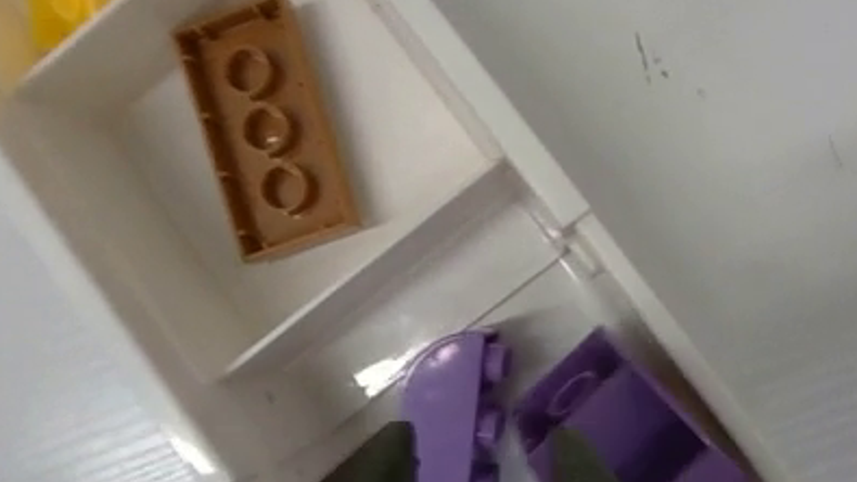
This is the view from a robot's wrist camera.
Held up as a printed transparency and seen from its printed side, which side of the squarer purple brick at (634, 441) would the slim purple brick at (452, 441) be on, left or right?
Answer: Left
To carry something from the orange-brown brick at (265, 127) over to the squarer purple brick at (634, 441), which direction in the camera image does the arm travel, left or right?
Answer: Right
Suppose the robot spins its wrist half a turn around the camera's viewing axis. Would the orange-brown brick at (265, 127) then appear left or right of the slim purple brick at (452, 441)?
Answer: Right
